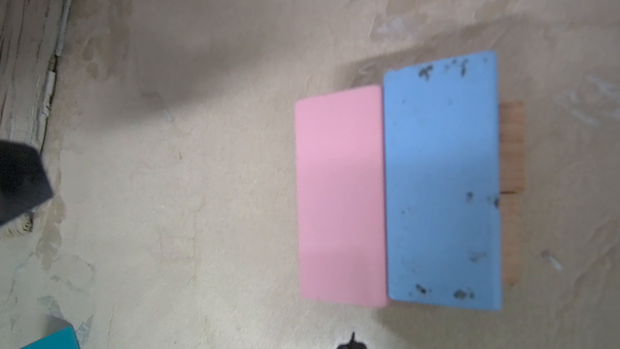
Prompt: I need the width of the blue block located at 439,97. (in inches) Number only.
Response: 1.1

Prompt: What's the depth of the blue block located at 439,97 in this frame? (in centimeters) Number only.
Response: 7.4

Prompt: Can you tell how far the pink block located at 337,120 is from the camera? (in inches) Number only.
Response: 3.3

